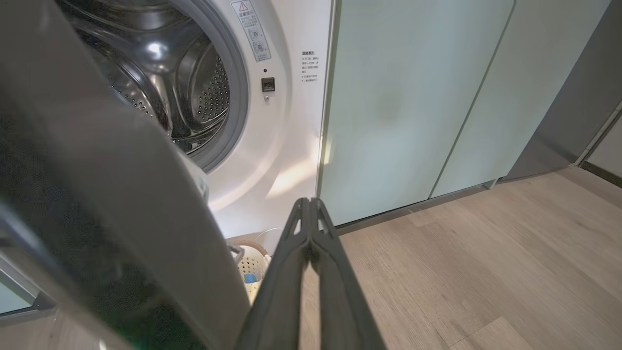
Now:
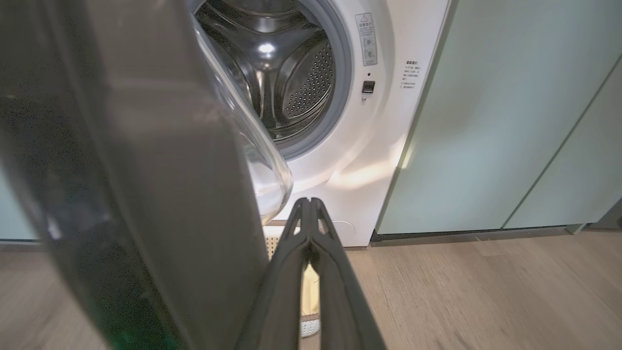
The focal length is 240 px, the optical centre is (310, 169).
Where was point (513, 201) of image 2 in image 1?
[434, 172]
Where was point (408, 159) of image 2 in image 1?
[329, 153]
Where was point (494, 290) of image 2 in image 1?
[431, 258]
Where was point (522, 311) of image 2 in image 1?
[457, 271]
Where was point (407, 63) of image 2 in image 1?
[303, 54]
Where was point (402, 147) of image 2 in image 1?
[320, 143]
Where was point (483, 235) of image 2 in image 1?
[415, 206]
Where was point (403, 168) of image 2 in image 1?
[326, 163]
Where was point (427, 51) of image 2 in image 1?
[322, 39]
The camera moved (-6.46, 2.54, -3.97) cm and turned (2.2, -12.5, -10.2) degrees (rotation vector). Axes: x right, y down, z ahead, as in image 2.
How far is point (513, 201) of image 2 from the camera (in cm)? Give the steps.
In image 1: (434, 172)
Lens distortion: small
With the camera's turn undone = (434, 172) rotated by (-2.2, 12.5, 10.2) degrees = (506, 213)
Shift in y = 213 - 201 = 12 px
Pixels from centre = 213 - 169 = 44 px
Depth = (focal length * move down - pixels from centre * move ahead) / shift = (240 * 2.54 - 44 * (-3.97)) / 12 = (609.6 - (-174.68)) / 12 = 784.28 / 12 = 65.4 cm
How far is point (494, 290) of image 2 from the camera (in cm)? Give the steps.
In image 1: (431, 258)
Lens distortion: too large to triangulate
Depth by eye ≈ 64.7 cm
